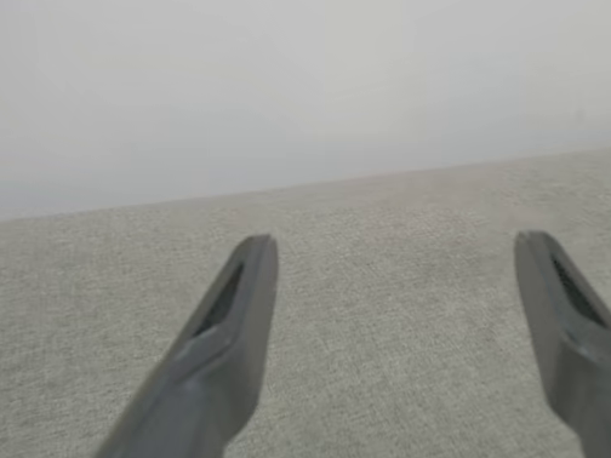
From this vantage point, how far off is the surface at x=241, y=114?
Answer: approximately 49.2 centimeters
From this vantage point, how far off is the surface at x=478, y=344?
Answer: approximately 24.3 centimeters
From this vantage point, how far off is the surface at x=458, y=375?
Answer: approximately 23.1 centimeters
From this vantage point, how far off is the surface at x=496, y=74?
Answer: approximately 55.7 centimeters
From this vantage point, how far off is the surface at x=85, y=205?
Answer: approximately 49.2 centimeters
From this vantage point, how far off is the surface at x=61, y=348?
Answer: approximately 25.0 centimeters
